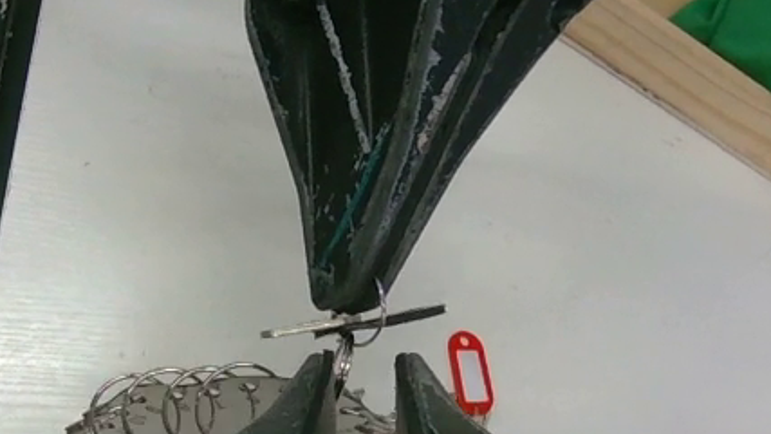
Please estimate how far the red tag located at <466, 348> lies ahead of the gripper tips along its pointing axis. roughly 14.0 cm
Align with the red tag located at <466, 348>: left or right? right
